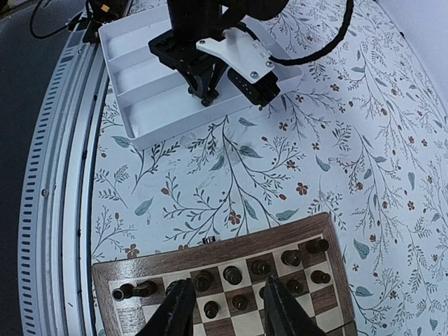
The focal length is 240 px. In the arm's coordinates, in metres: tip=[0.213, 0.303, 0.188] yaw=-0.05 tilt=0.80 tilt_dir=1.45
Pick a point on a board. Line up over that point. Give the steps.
Board: pixel (325, 302)
Going straight down, the gripper lands at: (218, 267)
Offset right in the image ≈ 0.122 m
Offset up in the image ≈ -0.053 m
Image right, in the arm's axes = (cos(yaw), sin(yaw)) = (cos(-0.05), sin(-0.05)) = (0.999, -0.050)
Image up, in the arm's axes = (-sin(yaw), cos(yaw)) = (0.050, 0.999)
Move = offset right · image right + offset up · image up = 0.122 · (0.999, -0.050) + (-0.053) · (0.050, 0.999) = (0.119, -0.059) m
New position = tip + move = (0.213, 0.303) + (0.119, -0.059) = (0.332, 0.244) m
Length of the move = √(0.119² + (-0.059)²) = 0.133 m
Lined up before the move (within 0.02 m)? 0.133 ≥ 0.02, so no
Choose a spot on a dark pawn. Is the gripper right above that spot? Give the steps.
Dark pawn: pixel (319, 276)
Going straight down, the gripper lands at: (218, 267)
Offset right in the image ≈ 0.106 m
Offset up in the image ≈ -0.018 m
Image right, in the arm's axes = (cos(yaw), sin(yaw)) = (cos(-0.05), sin(-0.05)) = (0.999, -0.050)
Image up, in the arm's axes = (-sin(yaw), cos(yaw)) = (0.050, 0.999)
Move = offset right · image right + offset up · image up = 0.106 · (0.999, -0.050) + (-0.018) · (0.050, 0.999) = (0.105, -0.023) m
New position = tip + move = (0.213, 0.303) + (0.105, -0.023) = (0.318, 0.280) m
Length of the move = √(0.105² + (-0.023)²) = 0.107 m
Lined up (within 0.02 m)? 0.107 ≥ 0.02, so no
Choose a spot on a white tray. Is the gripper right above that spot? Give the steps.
White tray: pixel (159, 110)
Going straight down, the gripper lands at: (218, 267)
Offset right in the image ≈ -0.082 m
Offset up in the image ≈ 0.208 m
Image right, in the arm's axes = (cos(yaw), sin(yaw)) = (cos(-0.05), sin(-0.05)) = (0.999, -0.050)
Image up, in the arm's axes = (-sin(yaw), cos(yaw)) = (0.050, 0.999)
Move = offset right · image right + offset up · image up = -0.082 · (0.999, -0.050) + 0.208 · (0.050, 0.999) = (-0.072, 0.212) m
New position = tip + move = (0.213, 0.303) + (-0.072, 0.212) = (0.141, 0.515) m
Length of the move = √((-0.072)² + 0.212²) = 0.224 m
Lined up (within 0.02 m)? 0.224 ≥ 0.02, so no
